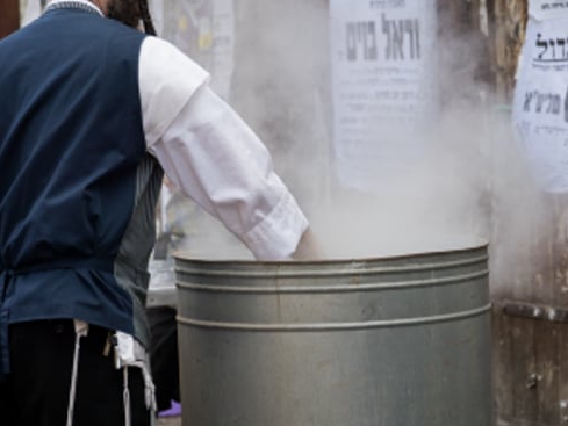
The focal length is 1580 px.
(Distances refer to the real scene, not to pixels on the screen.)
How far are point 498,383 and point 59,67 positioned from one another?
302 cm

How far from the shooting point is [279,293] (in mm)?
3505

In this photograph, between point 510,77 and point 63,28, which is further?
point 510,77

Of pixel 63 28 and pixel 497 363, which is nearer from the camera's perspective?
pixel 63 28

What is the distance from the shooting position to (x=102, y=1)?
358 centimetres

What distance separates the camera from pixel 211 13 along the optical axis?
722 cm

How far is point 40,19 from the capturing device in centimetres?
357

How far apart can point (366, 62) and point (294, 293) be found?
2906 mm

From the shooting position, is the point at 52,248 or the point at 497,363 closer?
the point at 52,248

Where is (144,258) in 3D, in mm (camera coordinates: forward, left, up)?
(3548, 313, -102)

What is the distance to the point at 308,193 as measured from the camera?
21.7 feet

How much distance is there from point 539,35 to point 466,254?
2080 mm

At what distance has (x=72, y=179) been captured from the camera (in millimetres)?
3328

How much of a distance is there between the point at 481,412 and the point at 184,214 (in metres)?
4.05

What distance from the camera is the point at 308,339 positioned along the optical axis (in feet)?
11.5

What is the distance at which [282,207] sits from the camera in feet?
11.4

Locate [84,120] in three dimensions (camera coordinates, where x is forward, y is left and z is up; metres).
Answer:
(3.33, 0.42, 0.20)

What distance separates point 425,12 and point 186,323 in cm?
260

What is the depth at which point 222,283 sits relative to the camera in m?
3.58

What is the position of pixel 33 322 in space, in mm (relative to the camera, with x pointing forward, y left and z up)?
(3372, 537, -234)

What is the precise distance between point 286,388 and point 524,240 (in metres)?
2.36
